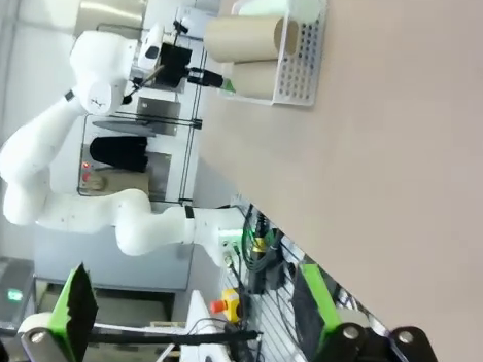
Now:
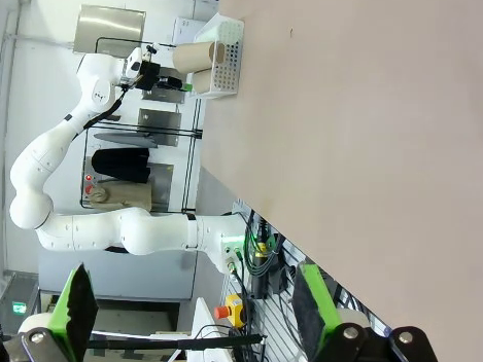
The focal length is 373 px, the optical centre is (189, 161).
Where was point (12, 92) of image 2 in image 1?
[11, 77]
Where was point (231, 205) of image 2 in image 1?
[229, 198]
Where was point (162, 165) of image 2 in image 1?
[160, 154]
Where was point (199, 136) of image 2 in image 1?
[198, 126]
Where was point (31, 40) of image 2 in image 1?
[31, 25]
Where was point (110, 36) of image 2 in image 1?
[111, 22]
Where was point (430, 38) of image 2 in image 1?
[448, 35]
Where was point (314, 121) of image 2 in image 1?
[320, 116]
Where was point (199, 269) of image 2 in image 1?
[195, 260]
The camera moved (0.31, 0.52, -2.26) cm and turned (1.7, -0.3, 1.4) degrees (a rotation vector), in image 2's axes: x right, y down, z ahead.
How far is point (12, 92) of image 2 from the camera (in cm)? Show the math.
In image 1: (11, 77)
Lens distortion: too large to triangulate
Depth: about 387.1 cm
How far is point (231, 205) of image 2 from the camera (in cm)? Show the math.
In image 1: (229, 198)
Lens distortion: small
Corrected for the turn = (229, 198) rotated by (-1.7, 0.3, -1.4) degrees = (232, 208)
Disparity in y = 208 - 205 = 3 px, too small to triangulate
Depth: about 337.0 cm
